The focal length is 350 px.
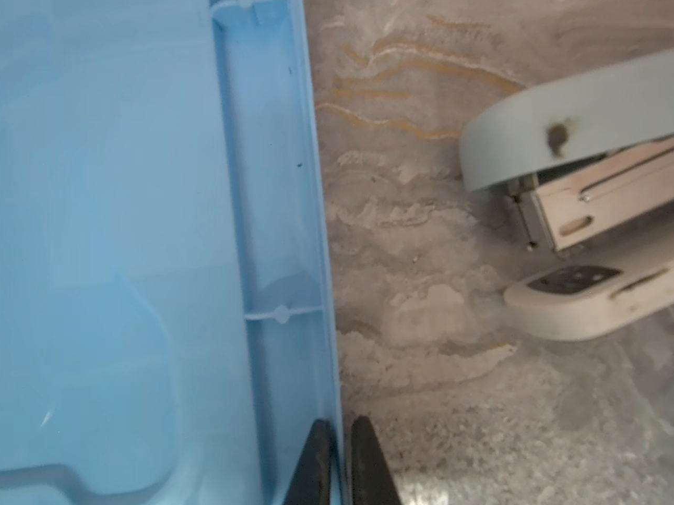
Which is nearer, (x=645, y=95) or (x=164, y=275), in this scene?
(x=645, y=95)

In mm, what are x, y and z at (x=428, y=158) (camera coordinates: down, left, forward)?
(-25, -26, 97)

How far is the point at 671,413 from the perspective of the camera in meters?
0.099

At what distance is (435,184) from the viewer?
0.098 meters

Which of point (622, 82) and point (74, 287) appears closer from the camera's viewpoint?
point (622, 82)

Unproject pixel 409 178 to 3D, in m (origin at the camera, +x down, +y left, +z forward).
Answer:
(-0.020, -0.020, 0.098)

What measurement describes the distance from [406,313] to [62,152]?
10.1cm

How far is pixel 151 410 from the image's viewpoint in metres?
0.095

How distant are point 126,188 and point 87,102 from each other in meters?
0.024

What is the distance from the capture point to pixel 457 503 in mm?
102

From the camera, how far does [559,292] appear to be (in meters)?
0.079

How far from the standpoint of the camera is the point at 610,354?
9.9 cm

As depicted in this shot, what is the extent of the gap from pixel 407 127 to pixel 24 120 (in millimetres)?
102

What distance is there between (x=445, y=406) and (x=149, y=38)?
0.125m

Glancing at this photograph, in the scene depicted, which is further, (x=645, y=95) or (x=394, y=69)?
(x=394, y=69)

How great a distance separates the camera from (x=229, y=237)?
0.094 meters

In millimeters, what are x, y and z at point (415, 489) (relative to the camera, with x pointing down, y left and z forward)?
(63, -22, 102)

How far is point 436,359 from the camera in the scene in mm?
100

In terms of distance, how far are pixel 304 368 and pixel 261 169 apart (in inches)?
2.05

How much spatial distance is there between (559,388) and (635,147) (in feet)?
0.206

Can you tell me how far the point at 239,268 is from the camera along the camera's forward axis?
0.094 metres
